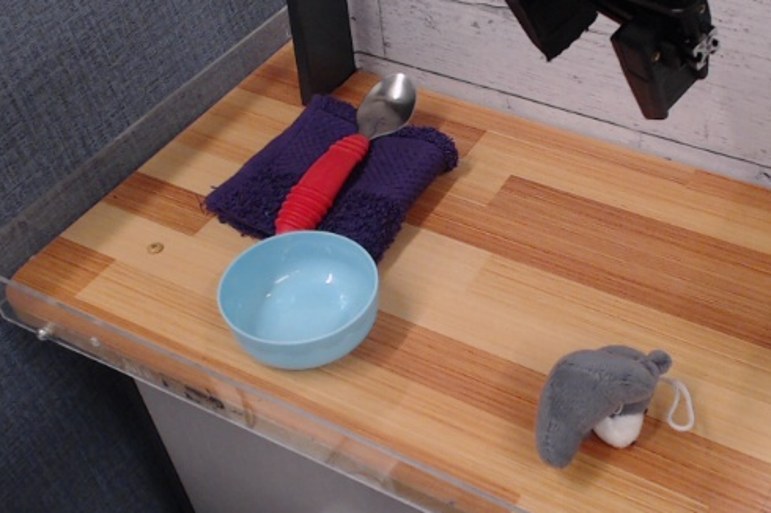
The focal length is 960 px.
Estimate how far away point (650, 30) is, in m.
0.286
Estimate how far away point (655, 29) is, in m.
0.285
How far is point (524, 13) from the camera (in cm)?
33.9
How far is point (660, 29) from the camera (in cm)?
28.5
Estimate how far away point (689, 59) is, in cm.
28.8
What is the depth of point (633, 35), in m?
0.288
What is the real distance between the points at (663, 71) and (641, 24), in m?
0.018
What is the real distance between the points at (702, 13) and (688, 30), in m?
0.019
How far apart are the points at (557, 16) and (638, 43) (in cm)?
7.1
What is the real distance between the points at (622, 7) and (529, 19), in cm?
5.2
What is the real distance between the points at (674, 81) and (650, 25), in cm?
4.1
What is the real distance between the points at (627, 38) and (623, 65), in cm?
1.7
